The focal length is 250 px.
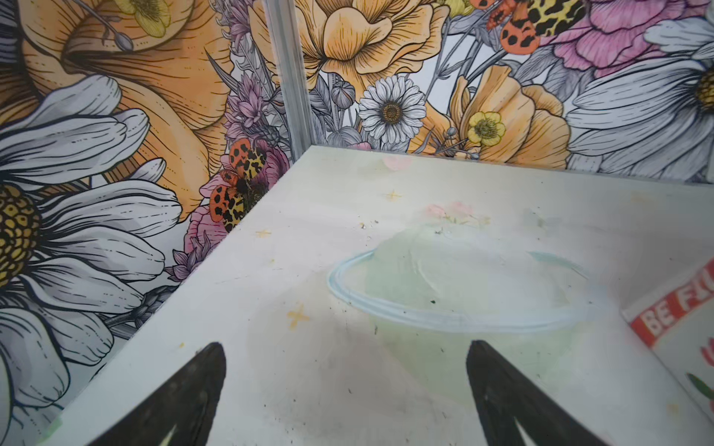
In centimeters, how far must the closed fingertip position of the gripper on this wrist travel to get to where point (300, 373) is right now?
14.9

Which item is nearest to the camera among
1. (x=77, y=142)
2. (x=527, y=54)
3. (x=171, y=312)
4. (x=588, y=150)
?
(x=77, y=142)

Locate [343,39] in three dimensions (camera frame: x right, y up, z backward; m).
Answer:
(-0.009, 0.286, -0.436)

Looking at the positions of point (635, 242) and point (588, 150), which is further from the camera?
point (588, 150)

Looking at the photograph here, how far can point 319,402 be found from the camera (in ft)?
0.65

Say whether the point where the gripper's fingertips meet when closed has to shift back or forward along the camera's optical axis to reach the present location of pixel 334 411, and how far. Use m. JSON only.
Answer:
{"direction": "forward", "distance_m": 0.099}

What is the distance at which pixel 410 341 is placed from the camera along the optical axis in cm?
22.7

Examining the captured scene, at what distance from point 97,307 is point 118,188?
11.9 cm

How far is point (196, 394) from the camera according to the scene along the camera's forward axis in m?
0.08

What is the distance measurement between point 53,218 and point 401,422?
13.17 inches

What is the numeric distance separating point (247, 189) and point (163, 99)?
0.18 m

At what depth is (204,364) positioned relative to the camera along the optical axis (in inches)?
3.26

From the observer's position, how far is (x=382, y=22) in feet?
1.32

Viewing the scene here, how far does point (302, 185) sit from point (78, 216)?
26.5 cm

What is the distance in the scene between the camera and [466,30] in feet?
1.21

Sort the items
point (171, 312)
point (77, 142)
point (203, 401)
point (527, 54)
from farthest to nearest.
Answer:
point (527, 54)
point (171, 312)
point (77, 142)
point (203, 401)

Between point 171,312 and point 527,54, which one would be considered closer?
point 171,312

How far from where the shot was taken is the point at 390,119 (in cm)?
49.0

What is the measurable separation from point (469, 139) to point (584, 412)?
15.16 inches

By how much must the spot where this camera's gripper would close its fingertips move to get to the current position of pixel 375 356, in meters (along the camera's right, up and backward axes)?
(0.025, -0.066, -0.126)

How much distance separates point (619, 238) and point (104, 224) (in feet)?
1.87

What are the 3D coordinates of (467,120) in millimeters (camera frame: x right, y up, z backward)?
(211, 155, -441)

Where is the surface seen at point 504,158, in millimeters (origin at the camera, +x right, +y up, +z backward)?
(285, 97, -456)

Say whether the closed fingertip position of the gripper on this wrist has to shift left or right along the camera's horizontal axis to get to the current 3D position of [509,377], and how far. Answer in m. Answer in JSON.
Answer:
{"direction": "right", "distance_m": 0.049}

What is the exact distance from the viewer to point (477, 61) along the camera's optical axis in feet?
1.27

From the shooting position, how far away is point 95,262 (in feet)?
0.84

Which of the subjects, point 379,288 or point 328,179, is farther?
point 328,179
